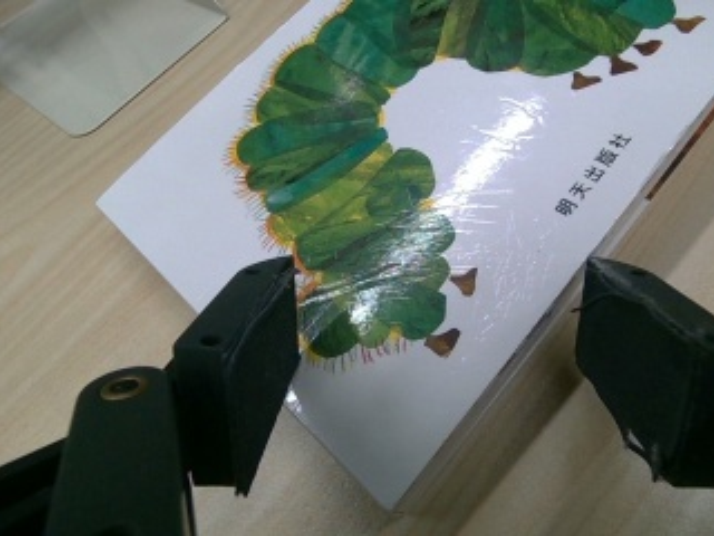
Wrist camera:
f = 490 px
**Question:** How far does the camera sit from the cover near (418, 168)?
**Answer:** 13.0cm

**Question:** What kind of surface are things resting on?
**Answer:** A light wood-grain tabletop

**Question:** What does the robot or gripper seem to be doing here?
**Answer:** It seems to be lining up its open jaws to pick up a book.

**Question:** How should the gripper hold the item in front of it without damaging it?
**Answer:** Grip the book gently by its edges so the glossy cover isn't scratched or bent.

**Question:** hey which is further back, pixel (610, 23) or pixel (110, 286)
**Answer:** pixel (110, 286)

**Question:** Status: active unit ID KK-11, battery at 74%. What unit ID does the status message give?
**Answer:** The unit ID is KK-11.

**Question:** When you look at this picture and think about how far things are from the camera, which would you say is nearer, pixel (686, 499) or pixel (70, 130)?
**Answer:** pixel (686, 499)

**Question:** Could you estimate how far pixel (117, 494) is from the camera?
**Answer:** 5.0cm

